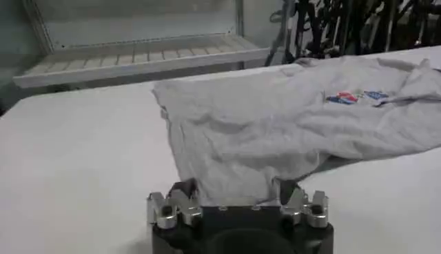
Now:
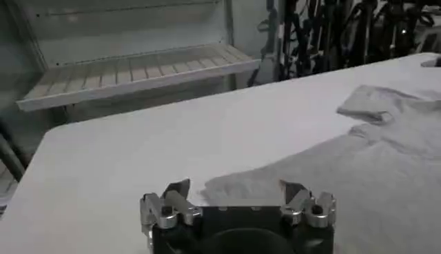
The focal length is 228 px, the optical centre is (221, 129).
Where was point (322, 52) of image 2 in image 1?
[338, 47]
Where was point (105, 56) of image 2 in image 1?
[110, 40]
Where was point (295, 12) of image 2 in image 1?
[310, 1]
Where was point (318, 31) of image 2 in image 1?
[334, 22]
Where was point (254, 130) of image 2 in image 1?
[243, 107]
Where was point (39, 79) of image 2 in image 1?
[43, 59]
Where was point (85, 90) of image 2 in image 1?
[85, 69]
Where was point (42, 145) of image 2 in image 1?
[12, 111]
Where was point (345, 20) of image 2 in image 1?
[366, 12]
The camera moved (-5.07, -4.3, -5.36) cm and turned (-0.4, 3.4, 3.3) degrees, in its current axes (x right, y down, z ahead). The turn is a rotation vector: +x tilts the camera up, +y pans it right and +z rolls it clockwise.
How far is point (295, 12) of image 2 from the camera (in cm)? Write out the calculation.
Same point in image 1: (310, 1)
Lens distortion: small
Without the rotation = (310, 1) rotated by (0.4, -3.4, -3.3) degrees = (288, -3)
Shift in y = -3 − 12 = -15 px
Pixels from centre = -3 − 129 = -132 px
Depth = (focal length × move down − pixels from centre × move ahead) / shift = (228 × (-4.3) − (-132) × (-5.36)) / (-15) = (-980.4 − 707.52) / (-15) = -1687.92 / (-15) = 112.5 cm
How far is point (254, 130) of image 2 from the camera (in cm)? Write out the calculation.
Same point in image 1: (243, 107)
Lens distortion: small
Without the rotation = (243, 107) rotated by (0.4, -3.4, -3.3) degrees = (228, 105)
Shift in x = 228 − 254 = -26 px
Pixels from centre = 228 − 221 = 7 px
Depth = (focal length × move right − pixels from centre × move ahead) / shift = (228 × (-5.07) − 7 × (-5.36)) / (-26) = (-1155.96 − (-37.52)) / (-26) = -1118.44 / (-26) = 43.0 cm
